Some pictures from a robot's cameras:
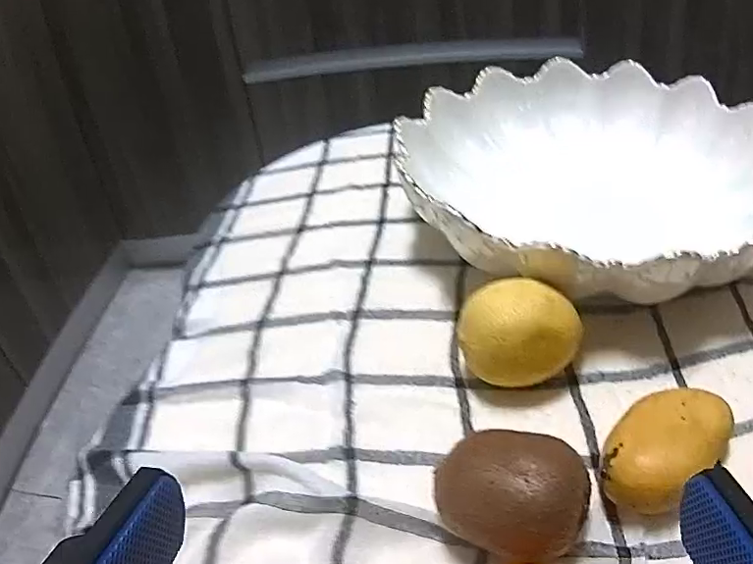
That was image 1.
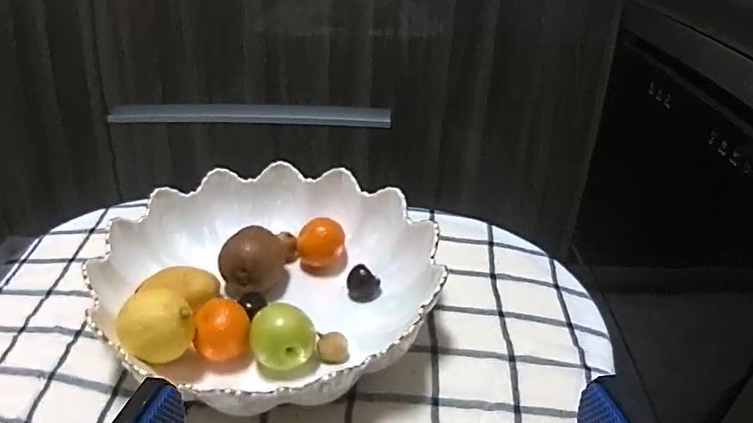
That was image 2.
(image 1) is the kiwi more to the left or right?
Right
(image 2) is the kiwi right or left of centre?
Left
